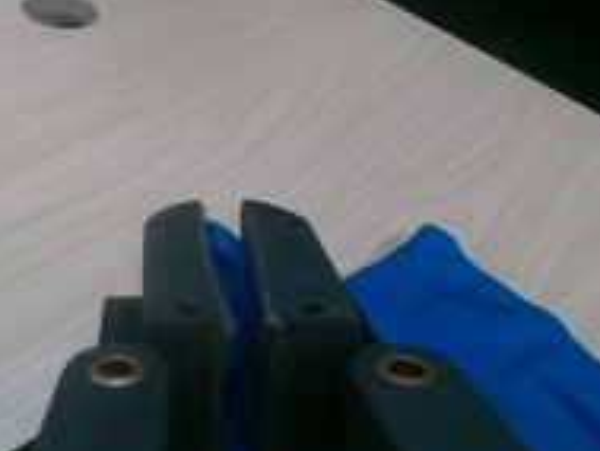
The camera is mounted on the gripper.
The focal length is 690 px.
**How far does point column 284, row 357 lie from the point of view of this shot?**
8.1 centimetres, roughly.

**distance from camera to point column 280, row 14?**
That's 50.9 centimetres.

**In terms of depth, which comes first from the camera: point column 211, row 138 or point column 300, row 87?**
It looks like point column 211, row 138 is nearer.

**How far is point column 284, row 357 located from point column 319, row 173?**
I'd say 30.8 centimetres.

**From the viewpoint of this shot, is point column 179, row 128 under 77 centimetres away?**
Yes.

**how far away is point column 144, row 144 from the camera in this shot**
35.6 centimetres from the camera.

